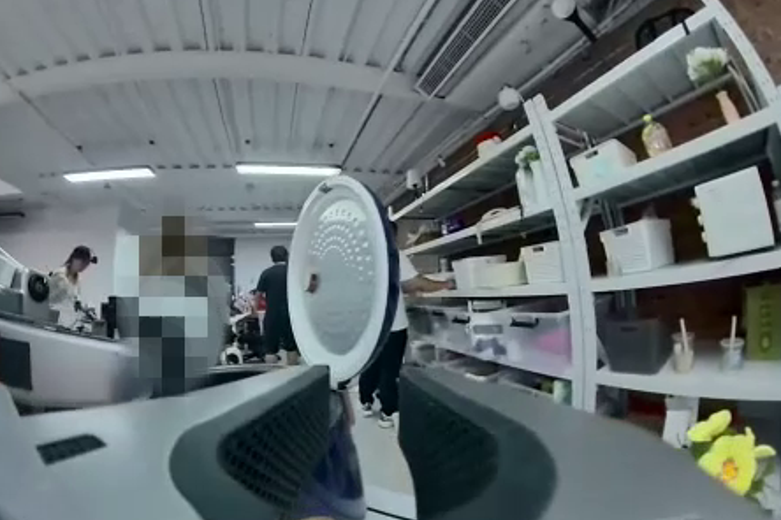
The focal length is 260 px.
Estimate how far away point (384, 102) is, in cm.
244.5
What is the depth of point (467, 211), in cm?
250.7
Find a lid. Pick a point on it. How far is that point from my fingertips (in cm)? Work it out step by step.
Where the fingertips would meet: at (347, 364), depth ≈ 10.7 cm
Lid: at (343, 281), depth ≈ 33.2 cm
Forward = object depth - fingertip depth = 33.2 - 10.7 = 22.5 cm
Right of the fingertips ≈ -1.8 cm
Down from the fingertips ≈ 0.0 cm
Straight-line distance = √(forward² + right² + down²) = √(22.5² + (-1.8)² + 0.0²) = 22.6 cm
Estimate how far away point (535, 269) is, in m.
1.28
